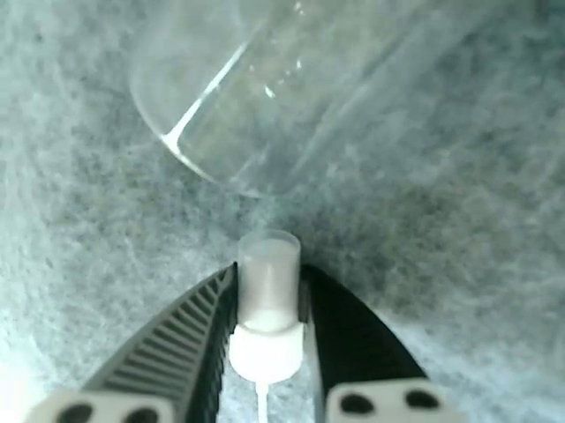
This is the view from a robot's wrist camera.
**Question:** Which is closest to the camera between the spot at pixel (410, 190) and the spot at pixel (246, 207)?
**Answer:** spot at pixel (410, 190)

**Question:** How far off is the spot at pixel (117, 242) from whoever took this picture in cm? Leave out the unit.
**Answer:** 15.5

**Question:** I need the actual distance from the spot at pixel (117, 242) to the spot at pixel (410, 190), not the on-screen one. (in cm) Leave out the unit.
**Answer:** 11.0

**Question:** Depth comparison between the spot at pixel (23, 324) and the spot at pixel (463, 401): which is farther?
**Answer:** spot at pixel (23, 324)

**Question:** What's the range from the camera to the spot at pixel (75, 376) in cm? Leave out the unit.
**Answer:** 20.1

